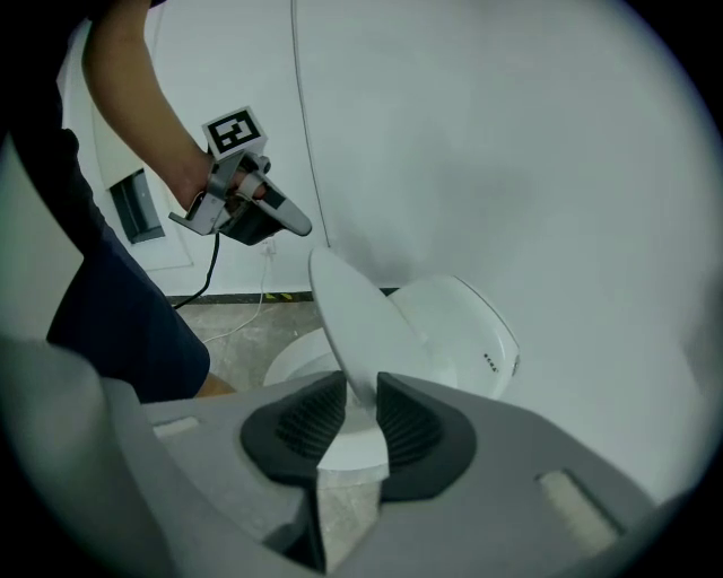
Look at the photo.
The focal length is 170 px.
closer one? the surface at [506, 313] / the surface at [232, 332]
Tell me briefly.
The nearer one is the surface at [506, 313].
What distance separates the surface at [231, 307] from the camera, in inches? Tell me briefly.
40 inches or so.
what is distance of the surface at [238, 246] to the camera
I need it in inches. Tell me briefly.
Depth: 32 inches.
